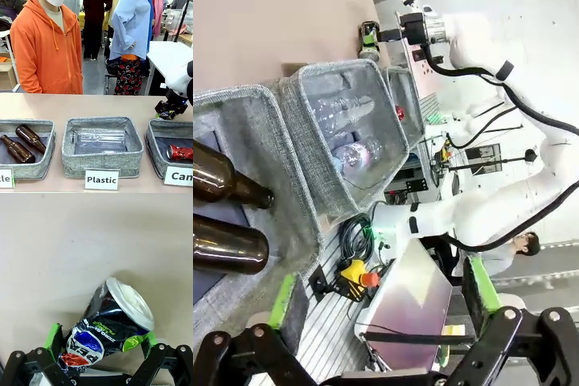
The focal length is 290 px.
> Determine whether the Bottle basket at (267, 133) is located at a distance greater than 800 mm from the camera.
No
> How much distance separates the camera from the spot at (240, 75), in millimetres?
342
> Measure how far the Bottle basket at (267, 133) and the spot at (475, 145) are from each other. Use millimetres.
2668
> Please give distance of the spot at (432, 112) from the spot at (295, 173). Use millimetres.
2240
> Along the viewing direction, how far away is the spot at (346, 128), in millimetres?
605
